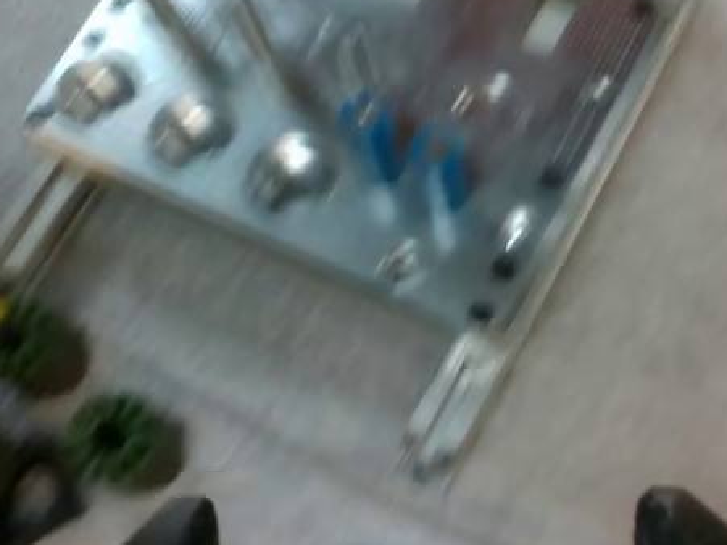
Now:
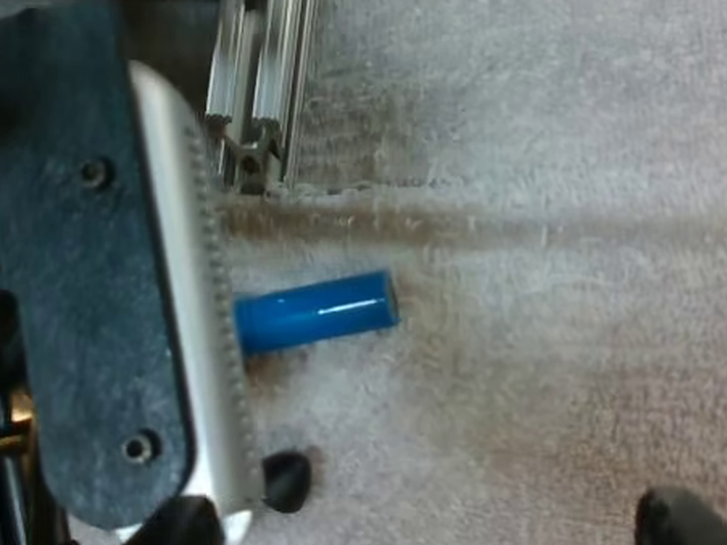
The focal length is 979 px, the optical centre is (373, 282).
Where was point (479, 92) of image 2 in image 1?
[601, 488]
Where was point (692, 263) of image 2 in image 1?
out of view
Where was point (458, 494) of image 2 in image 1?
out of view
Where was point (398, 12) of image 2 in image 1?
[562, 405]
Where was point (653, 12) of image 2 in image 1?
out of view
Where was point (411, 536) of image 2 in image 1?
out of view
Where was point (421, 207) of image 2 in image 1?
out of view
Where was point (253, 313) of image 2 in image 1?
out of view
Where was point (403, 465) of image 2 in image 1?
out of view
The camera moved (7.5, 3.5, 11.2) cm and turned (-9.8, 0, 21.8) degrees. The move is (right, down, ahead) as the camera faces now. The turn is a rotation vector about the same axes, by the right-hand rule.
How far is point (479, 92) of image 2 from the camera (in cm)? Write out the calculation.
Match in image 1: (601, 488)
Lens distortion: small
With the camera's turn undone = (601, 488) rotated by (9.8, 0, -21.8) degrees = (626, 224)
Parallax in x = 626 − 479 = 147 px
Pixels from centre = 626 − 373 = 253 px
Depth = (focal length × move right − pixels from centre × move ahead) ÷ parallax = (979 × 7.5 − 253 × 11.2) ÷ 147 = (7342.5 − 2833.6) ÷ 147 = 4508.9 ÷ 147 = 30.7 cm
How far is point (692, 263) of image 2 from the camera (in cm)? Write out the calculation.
Match in image 1: out of view, so can't triangulate
Depth by eye ≈ 29.2 cm
